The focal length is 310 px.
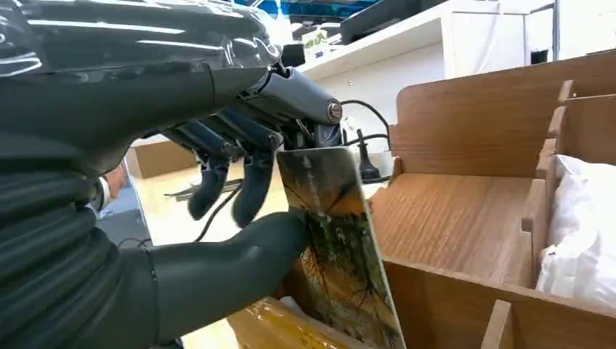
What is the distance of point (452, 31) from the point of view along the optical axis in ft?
1.325
